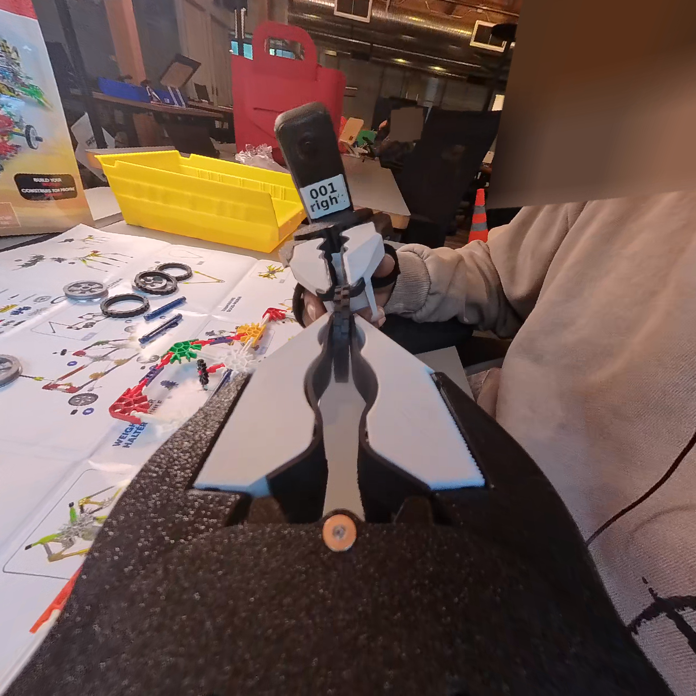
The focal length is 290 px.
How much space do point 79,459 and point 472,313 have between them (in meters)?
0.39

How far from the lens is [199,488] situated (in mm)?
63

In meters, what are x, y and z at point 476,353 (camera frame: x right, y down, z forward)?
(0.169, 0.007, 0.383)

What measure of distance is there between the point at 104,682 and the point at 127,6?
4.81 m

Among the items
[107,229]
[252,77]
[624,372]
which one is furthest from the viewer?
[252,77]

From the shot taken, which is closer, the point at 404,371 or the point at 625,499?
the point at 404,371

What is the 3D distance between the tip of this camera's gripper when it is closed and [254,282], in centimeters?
31.4

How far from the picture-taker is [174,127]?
89.1 cm

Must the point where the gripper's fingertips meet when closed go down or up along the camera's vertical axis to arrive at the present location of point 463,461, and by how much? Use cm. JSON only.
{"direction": "down", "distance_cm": 4.1}

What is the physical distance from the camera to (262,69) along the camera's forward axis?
0.84 meters

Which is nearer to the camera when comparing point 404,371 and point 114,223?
point 404,371

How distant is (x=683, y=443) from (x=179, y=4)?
5839 millimetres

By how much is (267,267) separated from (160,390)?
0.28 m

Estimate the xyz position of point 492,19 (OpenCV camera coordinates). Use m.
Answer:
(2.284, -5.203, 4.629)

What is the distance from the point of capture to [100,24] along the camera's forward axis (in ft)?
9.35

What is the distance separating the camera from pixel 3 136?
1.227 feet

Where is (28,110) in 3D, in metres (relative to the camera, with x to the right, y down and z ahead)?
(-0.417, -0.310, 0.381)

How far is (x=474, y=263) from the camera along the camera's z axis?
356mm

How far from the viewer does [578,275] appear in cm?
22.8

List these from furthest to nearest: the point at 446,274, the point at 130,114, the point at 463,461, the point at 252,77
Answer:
1. the point at 130,114
2. the point at 252,77
3. the point at 446,274
4. the point at 463,461

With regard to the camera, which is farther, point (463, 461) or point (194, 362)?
point (194, 362)

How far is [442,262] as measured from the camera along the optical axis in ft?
1.08

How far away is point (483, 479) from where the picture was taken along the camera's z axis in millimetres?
65

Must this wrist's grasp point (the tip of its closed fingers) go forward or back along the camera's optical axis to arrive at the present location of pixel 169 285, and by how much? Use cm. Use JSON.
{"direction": "forward", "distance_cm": 22.8}

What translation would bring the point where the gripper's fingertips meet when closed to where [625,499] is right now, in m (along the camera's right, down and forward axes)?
(0.146, 0.094, 0.001)

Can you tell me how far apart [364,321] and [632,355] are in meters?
0.17

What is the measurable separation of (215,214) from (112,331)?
28.3 cm
